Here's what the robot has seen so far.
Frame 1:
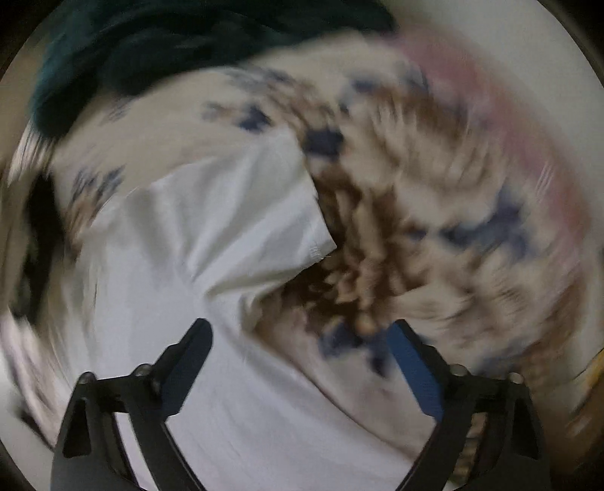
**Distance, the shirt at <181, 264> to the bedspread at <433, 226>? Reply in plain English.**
Straight line: 9.6 inches.

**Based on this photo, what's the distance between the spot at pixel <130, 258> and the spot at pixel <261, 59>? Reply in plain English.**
About 12.8 inches, straight-line.

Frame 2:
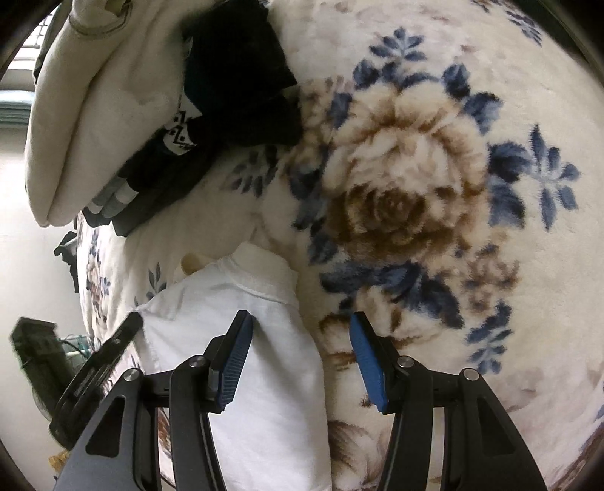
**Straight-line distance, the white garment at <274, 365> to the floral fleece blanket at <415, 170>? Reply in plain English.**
It comes to 6.2 inches.

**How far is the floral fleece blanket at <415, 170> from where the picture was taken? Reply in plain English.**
Somewhere near 5.3 inches.

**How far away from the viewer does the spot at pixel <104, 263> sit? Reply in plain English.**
That's 14.0 inches.

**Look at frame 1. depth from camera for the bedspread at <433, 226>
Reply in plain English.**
Roughly 7.6 inches from the viewpoint.

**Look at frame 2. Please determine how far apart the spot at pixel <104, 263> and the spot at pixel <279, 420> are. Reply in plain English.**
Around 18.2 inches.

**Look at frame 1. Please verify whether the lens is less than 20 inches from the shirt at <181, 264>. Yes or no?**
yes

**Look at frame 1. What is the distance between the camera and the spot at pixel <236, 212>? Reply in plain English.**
It's 7.6 inches away.

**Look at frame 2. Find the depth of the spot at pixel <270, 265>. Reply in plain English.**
That's 6.2 inches.

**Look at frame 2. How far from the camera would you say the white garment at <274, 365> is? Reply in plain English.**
About 5.4 inches from the camera.

